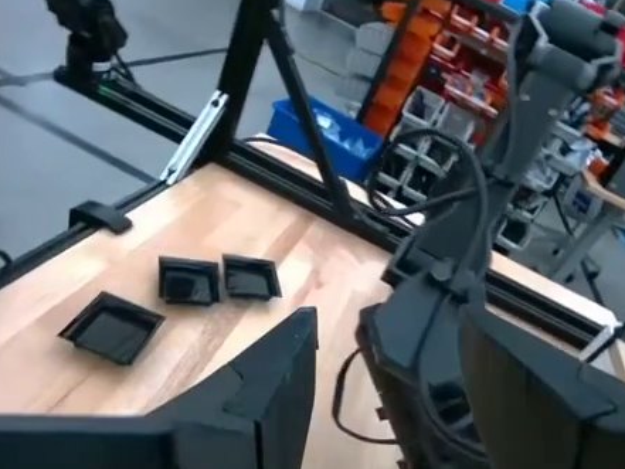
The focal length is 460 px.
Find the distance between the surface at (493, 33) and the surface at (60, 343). approximately 2127 mm
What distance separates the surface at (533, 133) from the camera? approximately 344 mm
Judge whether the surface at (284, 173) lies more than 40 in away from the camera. no
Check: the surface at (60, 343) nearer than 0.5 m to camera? yes
